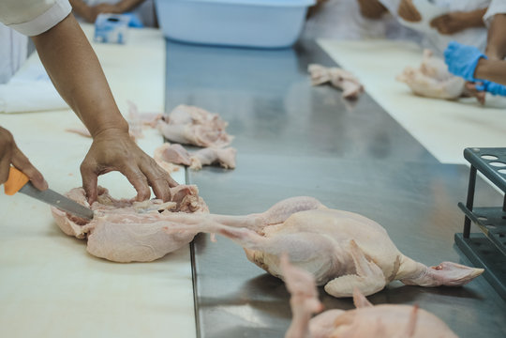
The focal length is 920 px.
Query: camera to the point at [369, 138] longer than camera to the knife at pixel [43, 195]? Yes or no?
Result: yes
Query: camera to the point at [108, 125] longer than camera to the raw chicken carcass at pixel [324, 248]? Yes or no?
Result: yes
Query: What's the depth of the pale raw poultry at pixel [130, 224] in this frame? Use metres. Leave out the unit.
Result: 1.48
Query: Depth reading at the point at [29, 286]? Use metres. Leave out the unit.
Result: 1.41
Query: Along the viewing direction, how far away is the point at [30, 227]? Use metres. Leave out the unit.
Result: 1.58
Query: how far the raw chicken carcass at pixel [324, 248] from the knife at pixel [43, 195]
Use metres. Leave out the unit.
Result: 0.45
